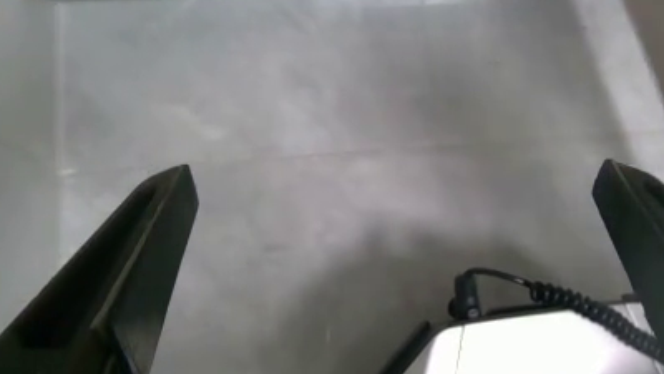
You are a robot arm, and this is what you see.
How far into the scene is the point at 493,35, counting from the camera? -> 88.0 centimetres
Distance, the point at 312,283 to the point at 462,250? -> 23.1 centimetres
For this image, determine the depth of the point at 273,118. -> 84.2 centimetres
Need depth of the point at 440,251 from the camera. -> 80.6 centimetres
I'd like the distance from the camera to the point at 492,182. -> 83.1 centimetres
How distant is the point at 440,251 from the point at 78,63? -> 62.3 centimetres
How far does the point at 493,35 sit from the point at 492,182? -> 24.6 centimetres
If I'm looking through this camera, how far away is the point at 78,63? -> 84.5 centimetres
